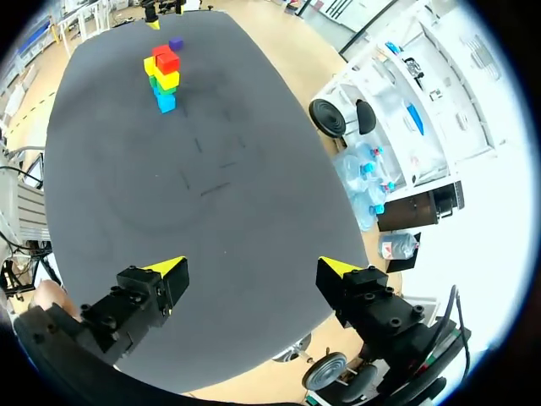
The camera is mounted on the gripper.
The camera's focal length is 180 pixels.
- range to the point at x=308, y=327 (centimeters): 30.9
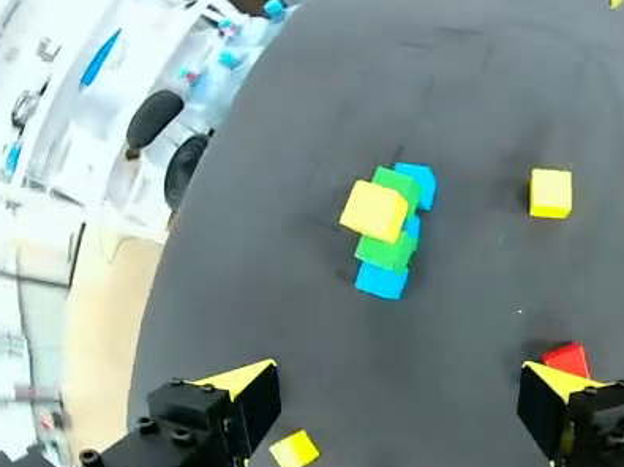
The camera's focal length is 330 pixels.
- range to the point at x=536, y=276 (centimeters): 21.5
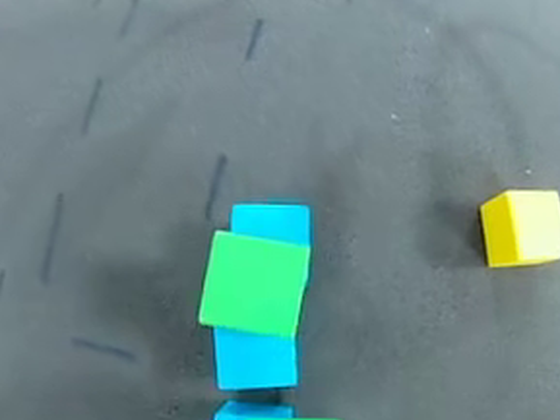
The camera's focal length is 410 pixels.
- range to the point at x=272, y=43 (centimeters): 21.6
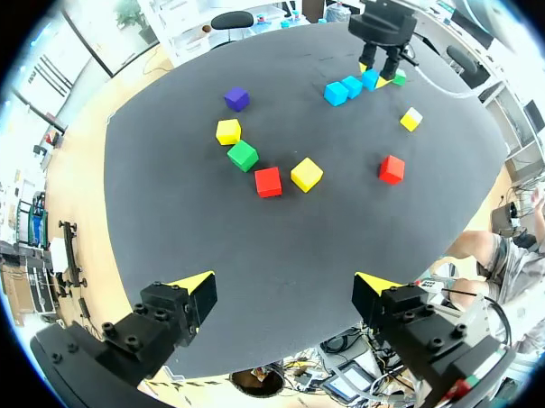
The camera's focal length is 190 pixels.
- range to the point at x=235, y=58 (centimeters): 35.5
